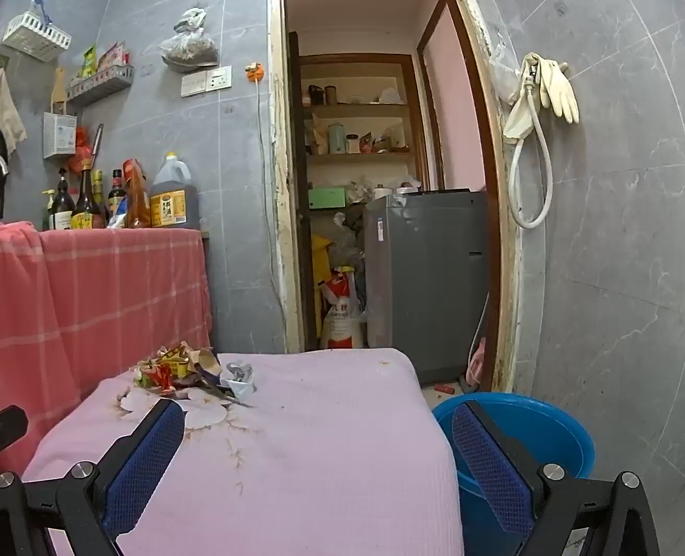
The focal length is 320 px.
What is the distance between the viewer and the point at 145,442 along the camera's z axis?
0.229 feet

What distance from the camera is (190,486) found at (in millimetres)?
193

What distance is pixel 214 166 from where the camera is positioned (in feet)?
2.834

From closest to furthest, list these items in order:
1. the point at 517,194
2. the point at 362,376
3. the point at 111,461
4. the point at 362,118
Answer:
the point at 111,461 → the point at 362,376 → the point at 517,194 → the point at 362,118

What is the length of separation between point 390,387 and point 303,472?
0.170 meters

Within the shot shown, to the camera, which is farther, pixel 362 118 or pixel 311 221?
pixel 362 118

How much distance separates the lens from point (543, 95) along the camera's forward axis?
0.657 meters

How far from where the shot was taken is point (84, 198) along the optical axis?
2.206 ft

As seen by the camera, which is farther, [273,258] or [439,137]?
[439,137]

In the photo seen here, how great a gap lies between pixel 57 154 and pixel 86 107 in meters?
0.303

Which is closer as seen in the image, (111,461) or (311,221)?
(111,461)

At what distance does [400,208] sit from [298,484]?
3.856ft

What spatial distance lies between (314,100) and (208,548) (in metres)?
2.430

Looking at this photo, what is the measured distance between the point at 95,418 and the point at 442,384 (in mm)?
1383

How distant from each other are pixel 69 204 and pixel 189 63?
564 millimetres

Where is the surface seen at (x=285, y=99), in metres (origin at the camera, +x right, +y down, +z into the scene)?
(-0.162, -0.560, 0.880)

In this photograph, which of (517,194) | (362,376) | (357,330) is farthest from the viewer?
(357,330)

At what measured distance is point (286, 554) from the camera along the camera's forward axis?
0.141m

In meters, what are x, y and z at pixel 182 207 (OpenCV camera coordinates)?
(-0.435, -0.205, 0.794)

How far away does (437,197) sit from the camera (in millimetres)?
1280

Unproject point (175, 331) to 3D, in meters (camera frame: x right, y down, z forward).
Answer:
(-0.376, 0.115, 0.651)

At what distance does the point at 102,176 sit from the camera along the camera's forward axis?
837 millimetres

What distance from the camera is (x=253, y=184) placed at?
88.1cm
